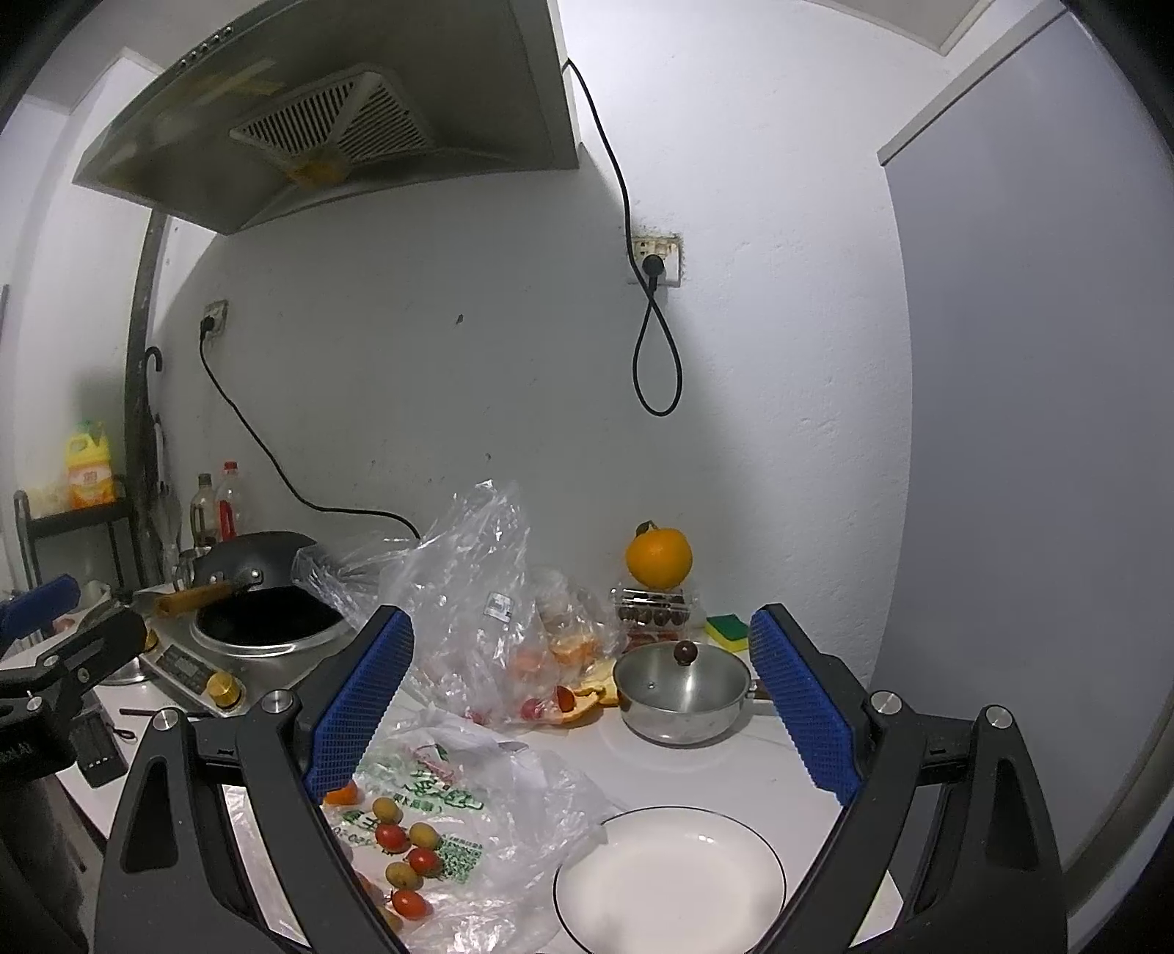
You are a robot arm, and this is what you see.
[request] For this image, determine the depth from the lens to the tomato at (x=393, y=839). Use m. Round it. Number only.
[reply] 0.27
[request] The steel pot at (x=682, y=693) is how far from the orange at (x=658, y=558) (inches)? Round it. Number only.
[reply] 8
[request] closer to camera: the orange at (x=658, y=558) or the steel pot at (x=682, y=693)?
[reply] steel pot
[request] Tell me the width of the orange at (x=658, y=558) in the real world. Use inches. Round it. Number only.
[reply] 4
